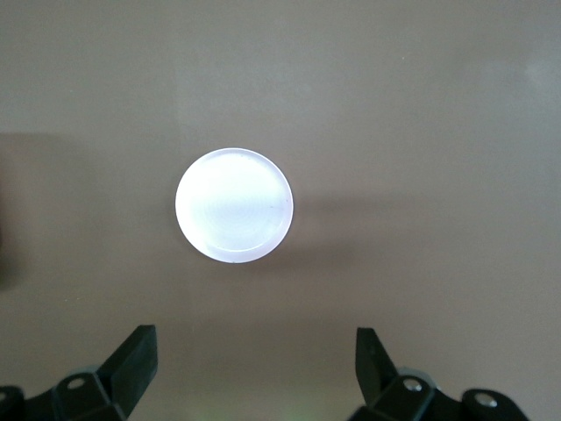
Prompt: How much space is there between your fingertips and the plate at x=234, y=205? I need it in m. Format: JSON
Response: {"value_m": 0.400}

